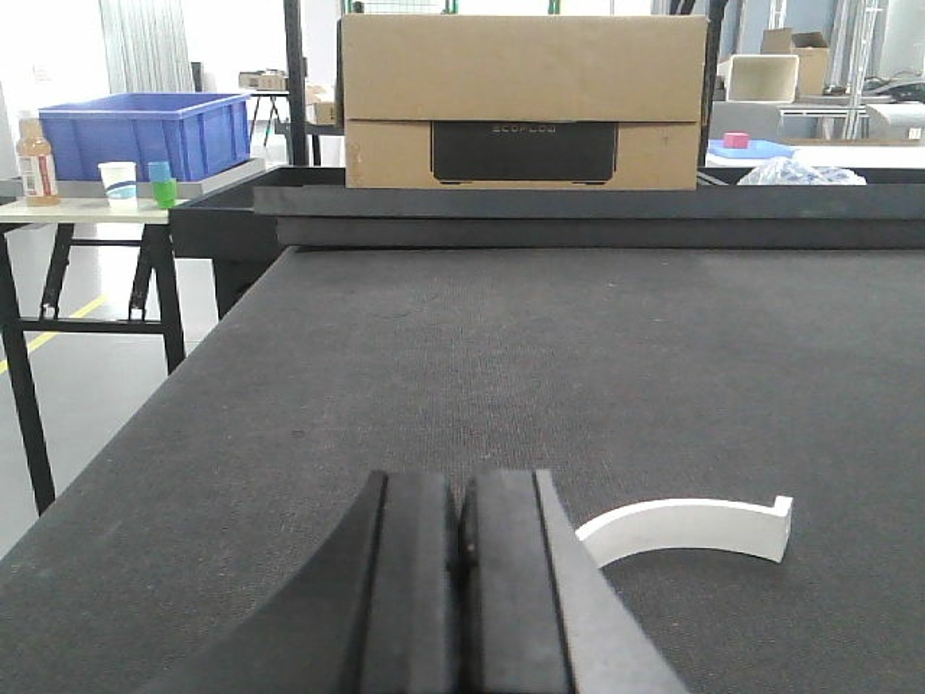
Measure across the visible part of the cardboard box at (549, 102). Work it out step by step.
Actual size ≈ 45.7 cm
Endpoints: (344, 101), (699, 103)
Apparent size = √((699 − 344)² + (103 − 101)²) = 355 px
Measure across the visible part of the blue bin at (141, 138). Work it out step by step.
Actual size ≈ 44.5 cm
Endpoints: (46, 138), (250, 138)
Apparent size = 250 − 46 = 204 px
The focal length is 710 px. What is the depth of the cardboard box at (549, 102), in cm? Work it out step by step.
Depth = focal length × actual size ÷ apparent size = 710 × 45.7 ÷ 355 = 91.4 cm
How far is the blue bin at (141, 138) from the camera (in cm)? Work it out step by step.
Depth = focal length × actual size ÷ apparent size = 710 × 44.5 ÷ 204 = 154.9 cm
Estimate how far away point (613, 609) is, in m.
0.080
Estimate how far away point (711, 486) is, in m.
0.421
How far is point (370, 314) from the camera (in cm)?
70.8
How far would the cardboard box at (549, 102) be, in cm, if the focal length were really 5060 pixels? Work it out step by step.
Depth = focal length × actual size ÷ apparent size = 5060 × 45.7 ÷ 355 = 651.4 cm
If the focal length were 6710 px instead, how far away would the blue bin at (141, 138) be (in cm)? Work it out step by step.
Depth = focal length × actual size ÷ apparent size = 6710 × 44.5 ÷ 204 = 1463.7 cm
